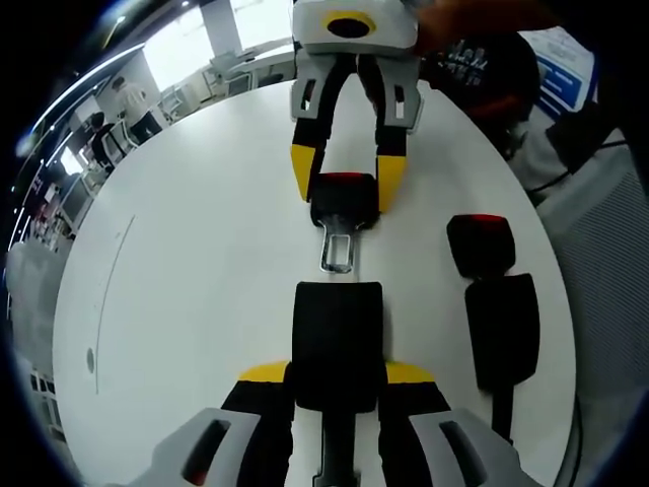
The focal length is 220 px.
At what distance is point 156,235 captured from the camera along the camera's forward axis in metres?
0.198

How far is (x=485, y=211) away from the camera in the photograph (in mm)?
173

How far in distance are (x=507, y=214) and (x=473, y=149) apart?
0.111 meters

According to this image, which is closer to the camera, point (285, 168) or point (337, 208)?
point (337, 208)

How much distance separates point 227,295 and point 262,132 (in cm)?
23.9

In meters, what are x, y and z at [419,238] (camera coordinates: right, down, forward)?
(0.070, -0.014, 0.165)

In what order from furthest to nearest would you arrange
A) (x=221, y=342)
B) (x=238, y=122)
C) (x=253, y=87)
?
(x=253, y=87), (x=238, y=122), (x=221, y=342)

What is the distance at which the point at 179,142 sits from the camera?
31.0cm

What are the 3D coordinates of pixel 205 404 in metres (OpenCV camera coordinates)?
(-0.101, 0.116, 0.117)

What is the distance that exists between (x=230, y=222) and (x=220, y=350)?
0.118 metres

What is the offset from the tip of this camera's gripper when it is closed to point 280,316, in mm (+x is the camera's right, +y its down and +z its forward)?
(-41, -16, 31)

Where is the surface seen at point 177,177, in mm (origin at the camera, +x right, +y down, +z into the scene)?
(-235, -120, 246)

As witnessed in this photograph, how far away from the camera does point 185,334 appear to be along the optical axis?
14.3 cm

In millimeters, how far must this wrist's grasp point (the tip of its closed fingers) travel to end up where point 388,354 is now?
37

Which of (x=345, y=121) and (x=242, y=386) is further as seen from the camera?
(x=345, y=121)

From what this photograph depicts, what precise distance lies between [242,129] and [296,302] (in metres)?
0.311

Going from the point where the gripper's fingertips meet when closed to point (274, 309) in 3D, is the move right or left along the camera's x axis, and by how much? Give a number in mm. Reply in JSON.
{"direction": "left", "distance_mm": 46}

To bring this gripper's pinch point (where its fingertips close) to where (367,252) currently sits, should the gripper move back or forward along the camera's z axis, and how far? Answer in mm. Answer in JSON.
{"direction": "forward", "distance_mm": 48}

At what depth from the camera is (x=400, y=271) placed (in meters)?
0.155

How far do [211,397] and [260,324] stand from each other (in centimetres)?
7.6

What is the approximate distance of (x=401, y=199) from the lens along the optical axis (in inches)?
7.26

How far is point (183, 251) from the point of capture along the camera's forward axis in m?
0.182

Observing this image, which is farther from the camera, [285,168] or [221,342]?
[285,168]

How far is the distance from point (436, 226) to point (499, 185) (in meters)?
0.125

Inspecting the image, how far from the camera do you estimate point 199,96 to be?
241.9cm

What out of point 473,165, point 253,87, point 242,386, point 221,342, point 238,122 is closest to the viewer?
point 242,386

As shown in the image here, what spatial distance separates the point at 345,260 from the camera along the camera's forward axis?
0.161 metres
